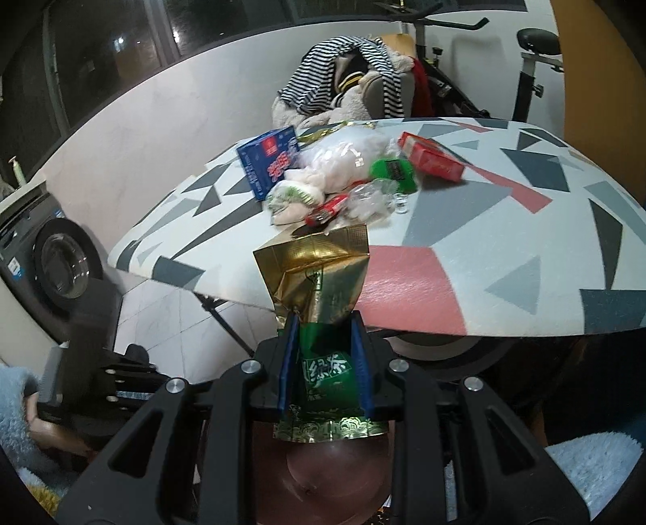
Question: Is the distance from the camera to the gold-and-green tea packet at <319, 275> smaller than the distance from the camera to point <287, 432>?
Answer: Nope.

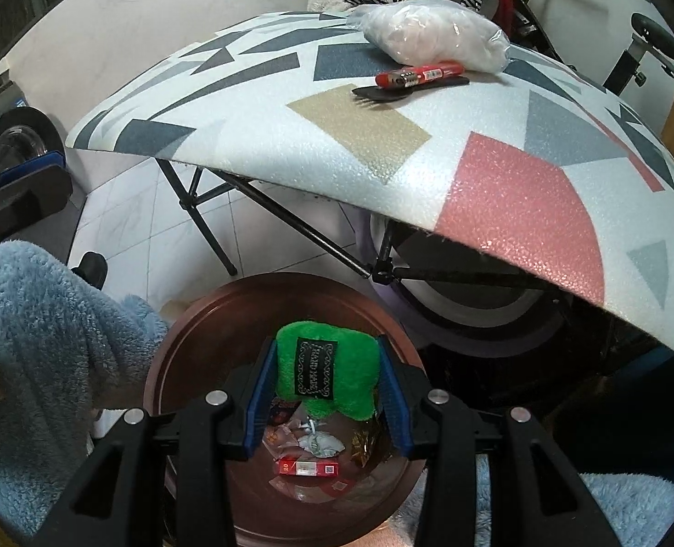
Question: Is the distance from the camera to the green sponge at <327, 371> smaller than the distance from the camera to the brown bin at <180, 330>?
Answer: Yep.

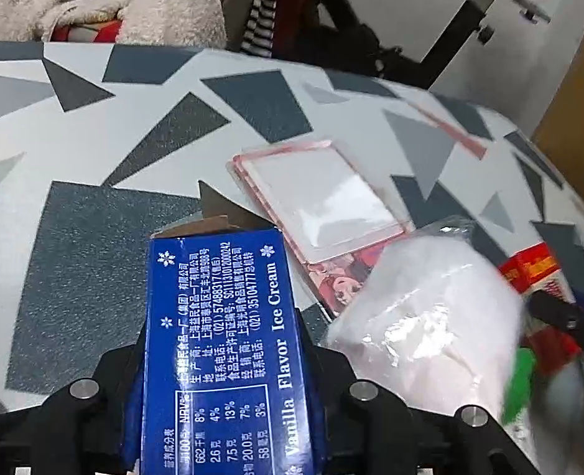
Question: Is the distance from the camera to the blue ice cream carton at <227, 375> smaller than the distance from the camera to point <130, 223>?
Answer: Yep.

